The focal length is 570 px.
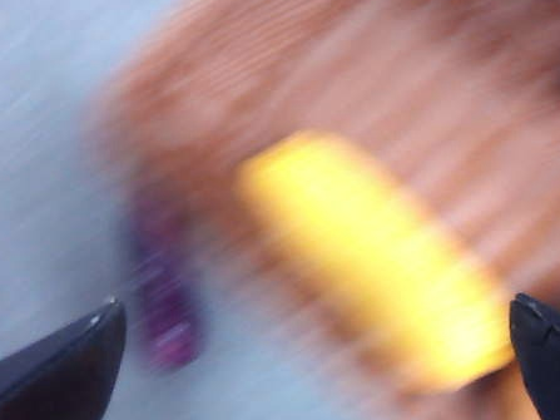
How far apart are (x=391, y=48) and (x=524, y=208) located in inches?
4.86

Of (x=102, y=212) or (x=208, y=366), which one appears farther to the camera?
(x=102, y=212)

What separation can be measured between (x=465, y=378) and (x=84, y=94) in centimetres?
33.3

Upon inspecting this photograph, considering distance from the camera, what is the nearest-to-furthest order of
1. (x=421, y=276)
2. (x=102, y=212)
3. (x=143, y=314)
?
(x=421, y=276) < (x=143, y=314) < (x=102, y=212)

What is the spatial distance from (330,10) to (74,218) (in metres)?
0.22

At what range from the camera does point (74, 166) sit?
0.41 metres

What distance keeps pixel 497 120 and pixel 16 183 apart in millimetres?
319

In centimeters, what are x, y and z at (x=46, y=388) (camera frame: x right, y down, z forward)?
(-3.5, 2.7, 8.9)

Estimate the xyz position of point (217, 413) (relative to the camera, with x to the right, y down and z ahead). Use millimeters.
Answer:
(-37, 122, 348)

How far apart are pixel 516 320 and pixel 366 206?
0.16 m

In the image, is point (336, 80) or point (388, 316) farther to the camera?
point (336, 80)

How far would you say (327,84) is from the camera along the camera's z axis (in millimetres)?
337

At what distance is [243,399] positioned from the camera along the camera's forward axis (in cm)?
35.1

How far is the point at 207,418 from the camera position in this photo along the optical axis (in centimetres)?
34.6

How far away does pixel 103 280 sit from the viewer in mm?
375

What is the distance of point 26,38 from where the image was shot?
1.503ft

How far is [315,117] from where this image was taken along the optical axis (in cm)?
33.2

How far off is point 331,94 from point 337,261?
0.12 m

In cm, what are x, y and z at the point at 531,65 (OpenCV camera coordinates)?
(14.9, -8.5, 32.7)

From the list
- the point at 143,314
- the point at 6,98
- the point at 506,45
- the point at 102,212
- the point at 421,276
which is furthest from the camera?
the point at 6,98

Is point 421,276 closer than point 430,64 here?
Yes

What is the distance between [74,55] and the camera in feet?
1.48

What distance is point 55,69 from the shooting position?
17.50 inches
